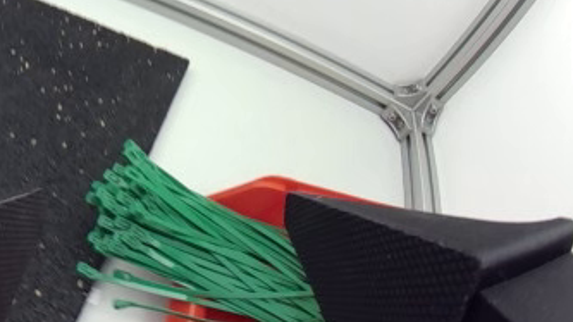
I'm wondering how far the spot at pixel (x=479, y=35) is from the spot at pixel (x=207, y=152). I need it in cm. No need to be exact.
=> ~42 centimetres
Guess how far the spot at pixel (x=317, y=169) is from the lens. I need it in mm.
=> ~506 millimetres
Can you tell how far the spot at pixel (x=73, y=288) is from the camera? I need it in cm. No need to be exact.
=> ~28 centimetres
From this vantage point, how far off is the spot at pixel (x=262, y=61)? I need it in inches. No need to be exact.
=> ~22 inches
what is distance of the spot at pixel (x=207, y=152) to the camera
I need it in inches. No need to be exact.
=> ~17 inches
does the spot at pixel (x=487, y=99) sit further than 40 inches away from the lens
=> no
